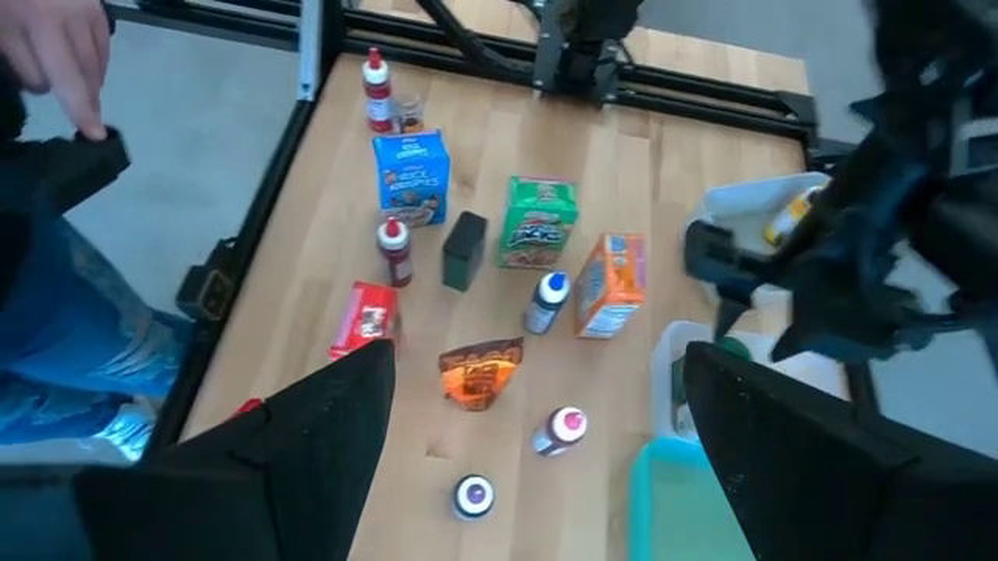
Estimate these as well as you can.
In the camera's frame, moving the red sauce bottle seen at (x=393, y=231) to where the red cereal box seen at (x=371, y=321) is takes 0.4 centimetres to the left, 8.4 centimetres down and 7.0 centimetres back.
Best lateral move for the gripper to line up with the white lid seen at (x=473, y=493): left.
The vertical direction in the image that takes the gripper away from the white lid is up.
